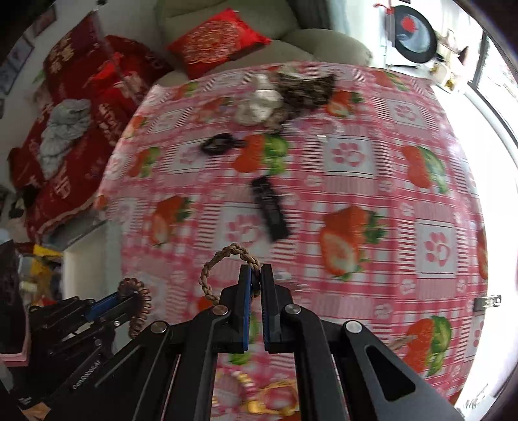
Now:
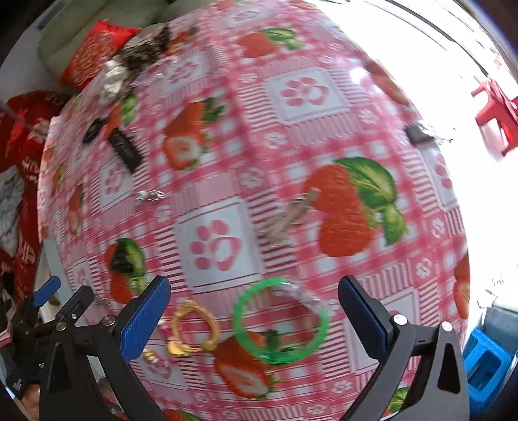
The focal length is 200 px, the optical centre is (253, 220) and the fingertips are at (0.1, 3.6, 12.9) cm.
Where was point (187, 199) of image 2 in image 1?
[329, 306]
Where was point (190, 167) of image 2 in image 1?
[341, 278]
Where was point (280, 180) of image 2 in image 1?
[398, 320]
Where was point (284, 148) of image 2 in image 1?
[410, 296]
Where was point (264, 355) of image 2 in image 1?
out of view
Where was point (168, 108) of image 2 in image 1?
[329, 192]
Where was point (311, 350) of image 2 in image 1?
out of view
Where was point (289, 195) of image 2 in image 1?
[398, 333]
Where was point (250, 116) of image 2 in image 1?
[400, 256]
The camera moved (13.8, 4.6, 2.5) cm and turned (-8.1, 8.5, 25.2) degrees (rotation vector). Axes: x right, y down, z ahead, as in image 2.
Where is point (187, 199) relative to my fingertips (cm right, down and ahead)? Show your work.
Same point in image 1: (329, 306)
Lens distortion: too large to triangulate
Estimated depth ≈ 18.1 cm
Right of the camera ≈ -6.2 cm
Down from the camera ≈ -2.0 cm
Offset = (right, down, depth) - fingertips = (-6.2, -2.0, 18.1) - (0.1, 3.6, 12.9) = (-6.3, -5.6, 5.2) cm
Is that point where the fingertips would close? no
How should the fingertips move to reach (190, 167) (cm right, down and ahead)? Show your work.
Same point in image 1: (341, 278)
Lens distortion: too large to triangulate
Estimated depth ≈ 18.5 cm
Right of the camera ≈ -6.2 cm
Down from the camera ≈ -5.2 cm
Offset = (right, down, depth) - fingertips = (-6.2, -5.2, 18.5) - (0.1, 3.6, 12.9) = (-6.3, -8.8, 5.6) cm
Is that point where the fingertips would close? no
